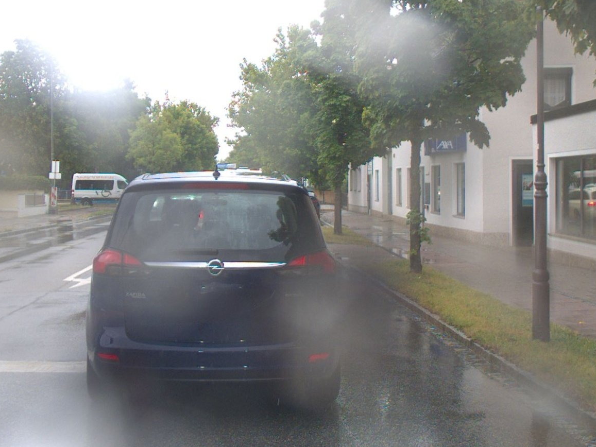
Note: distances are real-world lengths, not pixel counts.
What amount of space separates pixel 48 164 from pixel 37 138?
242cm

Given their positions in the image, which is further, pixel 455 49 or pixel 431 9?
pixel 455 49

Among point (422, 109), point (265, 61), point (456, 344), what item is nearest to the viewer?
point (456, 344)

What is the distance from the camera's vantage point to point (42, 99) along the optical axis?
52523 mm

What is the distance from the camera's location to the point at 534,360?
721 centimetres

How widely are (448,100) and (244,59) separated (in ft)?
143

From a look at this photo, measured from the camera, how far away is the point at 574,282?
1374cm

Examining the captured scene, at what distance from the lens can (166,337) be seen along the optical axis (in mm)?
5306

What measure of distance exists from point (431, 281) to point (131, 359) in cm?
897

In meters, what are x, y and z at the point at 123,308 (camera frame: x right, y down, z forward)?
(-1.09, 0.50, 5.17)

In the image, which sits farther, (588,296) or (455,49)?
(455,49)

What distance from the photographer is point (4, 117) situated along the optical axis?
53.1m

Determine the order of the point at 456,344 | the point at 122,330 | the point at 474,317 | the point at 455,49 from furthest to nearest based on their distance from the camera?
the point at 455,49
the point at 474,317
the point at 456,344
the point at 122,330

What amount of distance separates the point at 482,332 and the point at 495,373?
41.7 inches

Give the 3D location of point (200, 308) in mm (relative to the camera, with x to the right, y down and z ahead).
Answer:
(-611, 505, 5196)

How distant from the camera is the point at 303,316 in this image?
17.5ft

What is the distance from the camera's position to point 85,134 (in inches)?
2174

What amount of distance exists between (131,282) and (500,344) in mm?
3994

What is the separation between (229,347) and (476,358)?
11.5ft

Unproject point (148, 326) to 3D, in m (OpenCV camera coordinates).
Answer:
(-0.95, 0.62, 5.28)

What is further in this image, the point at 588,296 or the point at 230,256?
the point at 588,296

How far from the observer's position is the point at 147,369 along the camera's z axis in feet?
17.0

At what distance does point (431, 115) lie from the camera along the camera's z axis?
1377cm
